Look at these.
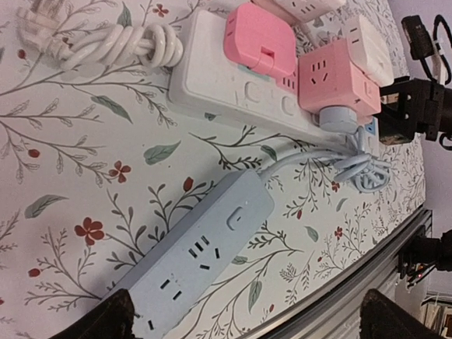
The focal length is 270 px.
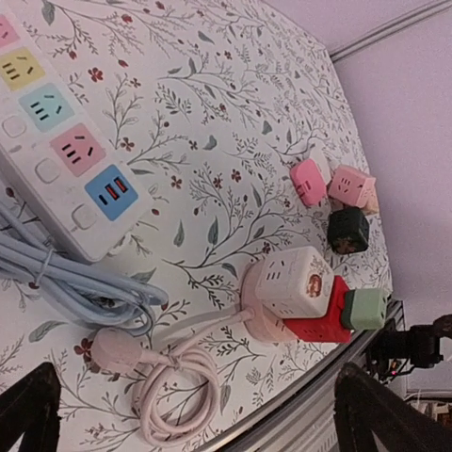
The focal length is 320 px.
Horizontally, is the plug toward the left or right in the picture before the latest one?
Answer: left
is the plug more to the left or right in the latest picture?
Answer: left
